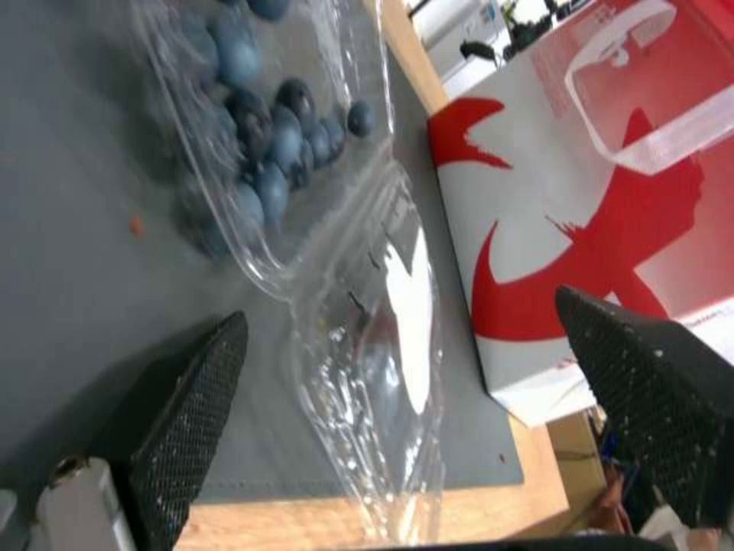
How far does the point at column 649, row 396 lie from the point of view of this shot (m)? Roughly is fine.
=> It's 0.09 metres away.
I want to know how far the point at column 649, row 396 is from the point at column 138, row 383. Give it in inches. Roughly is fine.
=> Somewhere around 5 inches.
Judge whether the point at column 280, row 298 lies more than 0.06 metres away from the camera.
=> Yes
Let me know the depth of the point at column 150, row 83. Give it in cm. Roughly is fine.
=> Approximately 13 centimetres.
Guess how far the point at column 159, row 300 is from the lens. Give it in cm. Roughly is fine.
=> Roughly 11 centimetres.
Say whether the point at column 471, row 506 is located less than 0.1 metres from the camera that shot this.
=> No
